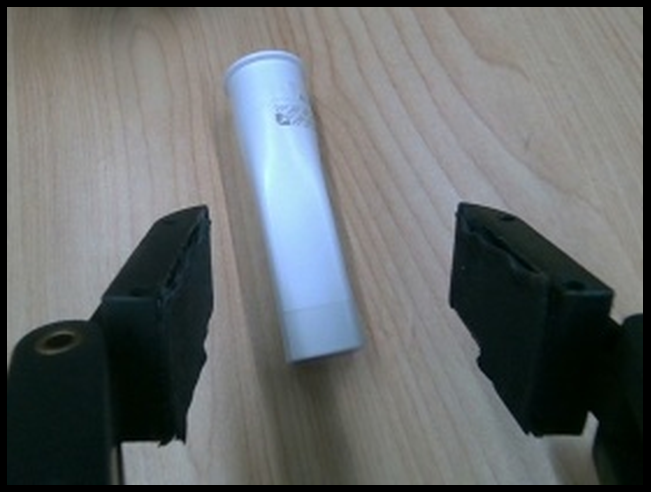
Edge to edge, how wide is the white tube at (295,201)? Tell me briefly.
Looks like 1.9 cm.
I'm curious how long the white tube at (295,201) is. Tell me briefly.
Best guess, 8.8 cm.
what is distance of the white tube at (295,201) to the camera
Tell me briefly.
The camera is 13.6 cm from the white tube at (295,201).
